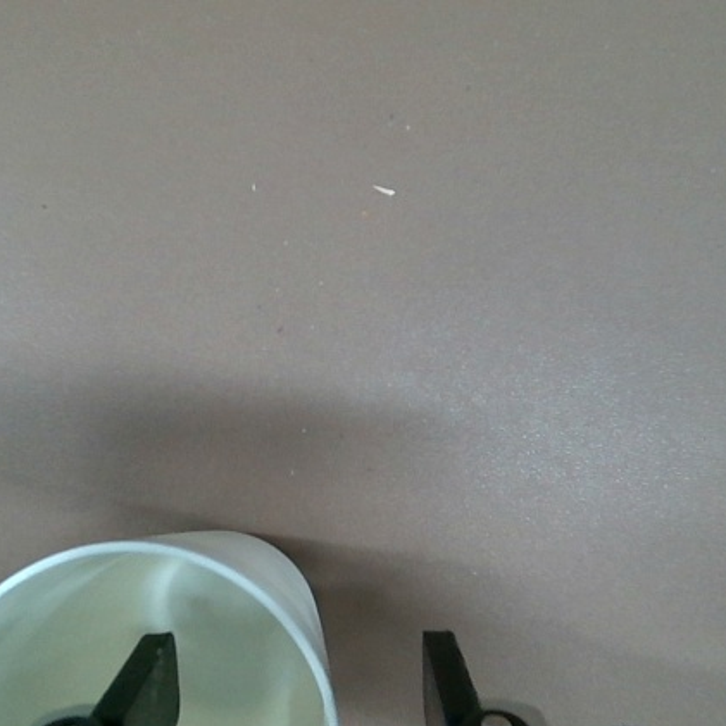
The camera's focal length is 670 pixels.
**For the fingers to point straight at the cup, how much horizontal and vertical travel is needed?**
left: 2.3 inches, then up: 0.3 inches

